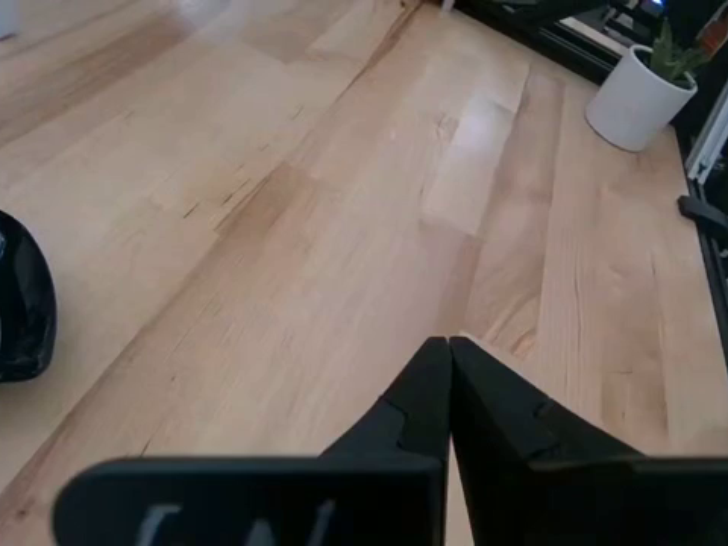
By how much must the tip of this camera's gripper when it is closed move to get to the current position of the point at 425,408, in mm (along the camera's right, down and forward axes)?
(-11, 0, -37)

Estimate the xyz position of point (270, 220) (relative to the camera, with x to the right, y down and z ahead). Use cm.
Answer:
(-5.2, -3.0, 28.4)

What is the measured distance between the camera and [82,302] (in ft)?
0.735

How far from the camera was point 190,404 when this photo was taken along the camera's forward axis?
0.210 meters

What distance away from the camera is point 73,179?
0.861 feet

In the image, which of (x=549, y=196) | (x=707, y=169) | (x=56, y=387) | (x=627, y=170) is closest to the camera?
(x=56, y=387)

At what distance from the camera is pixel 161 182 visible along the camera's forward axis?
0.278 meters

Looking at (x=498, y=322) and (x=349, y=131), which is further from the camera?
(x=349, y=131)

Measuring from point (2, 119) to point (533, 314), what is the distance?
0.315 m

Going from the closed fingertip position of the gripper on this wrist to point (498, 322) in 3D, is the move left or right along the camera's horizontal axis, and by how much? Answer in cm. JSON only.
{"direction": "right", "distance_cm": 6.1}

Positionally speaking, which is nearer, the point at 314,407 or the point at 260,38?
the point at 314,407

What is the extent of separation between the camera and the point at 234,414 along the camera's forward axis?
0.212m

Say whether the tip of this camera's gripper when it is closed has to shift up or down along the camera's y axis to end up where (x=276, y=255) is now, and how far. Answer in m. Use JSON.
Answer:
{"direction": "up", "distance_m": 0.030}

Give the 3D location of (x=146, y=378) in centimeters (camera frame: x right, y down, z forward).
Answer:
(-9.0, 4.4, 21.1)

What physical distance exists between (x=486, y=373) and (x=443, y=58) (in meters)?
0.460

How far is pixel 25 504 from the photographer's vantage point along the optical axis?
0.175 metres

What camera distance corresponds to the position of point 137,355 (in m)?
0.216

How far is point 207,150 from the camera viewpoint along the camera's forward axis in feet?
0.995

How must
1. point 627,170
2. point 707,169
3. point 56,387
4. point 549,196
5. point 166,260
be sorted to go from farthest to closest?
point 707,169
point 627,170
point 549,196
point 166,260
point 56,387

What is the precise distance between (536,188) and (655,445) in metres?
0.208

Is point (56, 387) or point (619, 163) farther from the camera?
point (619, 163)

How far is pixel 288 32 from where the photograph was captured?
0.418 meters

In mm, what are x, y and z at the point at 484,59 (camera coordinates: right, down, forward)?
(126, -223, 505)

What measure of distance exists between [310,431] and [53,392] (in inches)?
3.95

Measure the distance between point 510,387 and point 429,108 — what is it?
0.371 meters

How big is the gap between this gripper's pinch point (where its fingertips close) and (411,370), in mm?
25

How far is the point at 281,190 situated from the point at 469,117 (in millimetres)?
205
